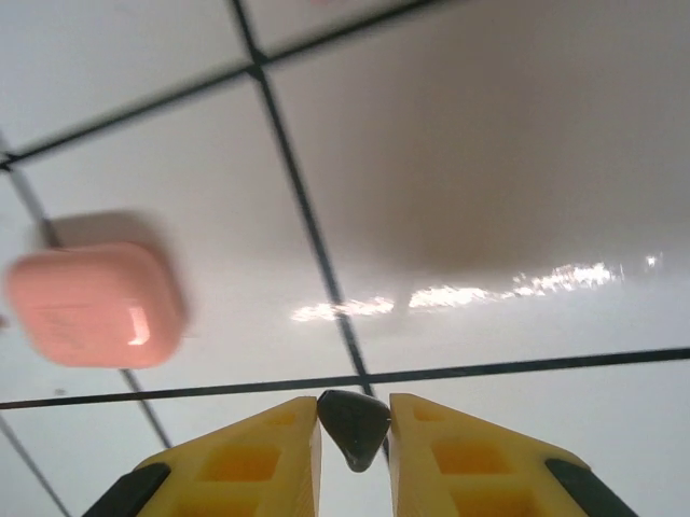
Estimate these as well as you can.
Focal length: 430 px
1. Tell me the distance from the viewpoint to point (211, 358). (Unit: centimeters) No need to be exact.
16 centimeters
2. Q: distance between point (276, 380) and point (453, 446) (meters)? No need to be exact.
0.09 meters
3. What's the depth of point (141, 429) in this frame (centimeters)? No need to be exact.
19 centimeters
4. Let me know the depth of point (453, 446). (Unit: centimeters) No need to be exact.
7 centimeters
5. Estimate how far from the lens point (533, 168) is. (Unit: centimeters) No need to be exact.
10 centimeters
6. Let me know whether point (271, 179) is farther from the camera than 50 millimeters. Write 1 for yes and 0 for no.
1
